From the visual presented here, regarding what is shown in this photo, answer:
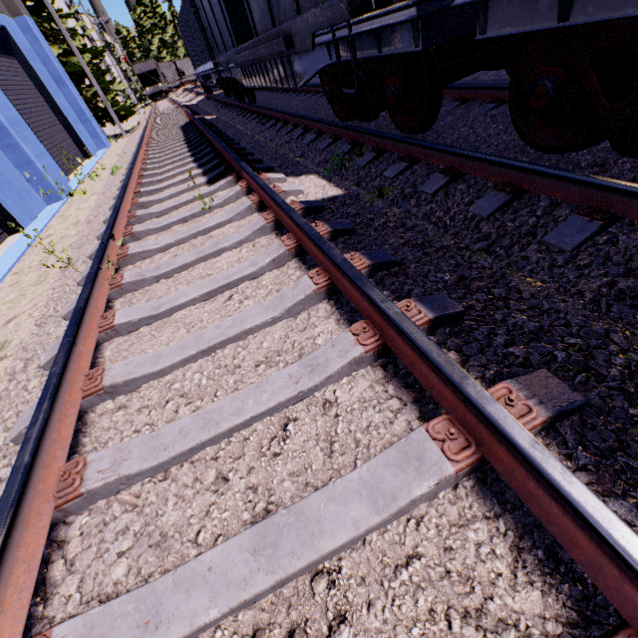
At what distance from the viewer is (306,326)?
2.34 meters

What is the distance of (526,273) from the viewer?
7.47ft

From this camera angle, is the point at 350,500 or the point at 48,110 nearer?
the point at 350,500

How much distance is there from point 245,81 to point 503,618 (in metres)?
12.4

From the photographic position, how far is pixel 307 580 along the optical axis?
4.11ft

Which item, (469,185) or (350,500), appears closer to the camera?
(350,500)

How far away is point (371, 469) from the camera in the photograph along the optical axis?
1400mm

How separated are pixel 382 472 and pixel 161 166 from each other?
908cm

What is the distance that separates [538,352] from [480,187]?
2.09 meters

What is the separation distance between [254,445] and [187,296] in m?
1.70

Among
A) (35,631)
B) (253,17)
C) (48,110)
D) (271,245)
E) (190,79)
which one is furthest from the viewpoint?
(190,79)

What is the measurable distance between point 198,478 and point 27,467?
85cm

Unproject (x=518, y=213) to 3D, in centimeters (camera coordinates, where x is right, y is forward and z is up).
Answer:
(170, 271, 89)

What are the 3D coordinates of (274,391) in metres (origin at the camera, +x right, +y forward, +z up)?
(-0.26, 1.87, -0.42)

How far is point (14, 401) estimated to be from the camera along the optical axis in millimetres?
2658

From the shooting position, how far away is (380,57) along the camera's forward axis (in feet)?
12.5

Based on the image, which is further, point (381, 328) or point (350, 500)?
point (381, 328)

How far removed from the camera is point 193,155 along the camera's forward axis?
8.15 meters

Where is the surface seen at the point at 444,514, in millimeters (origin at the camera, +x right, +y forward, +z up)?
(505, 1288, -791)

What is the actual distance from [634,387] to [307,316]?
73.1 inches

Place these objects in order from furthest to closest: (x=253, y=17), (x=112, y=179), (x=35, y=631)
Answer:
1. (x=112, y=179)
2. (x=253, y=17)
3. (x=35, y=631)

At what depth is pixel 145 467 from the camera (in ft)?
5.59

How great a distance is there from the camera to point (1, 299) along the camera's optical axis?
4.54 meters
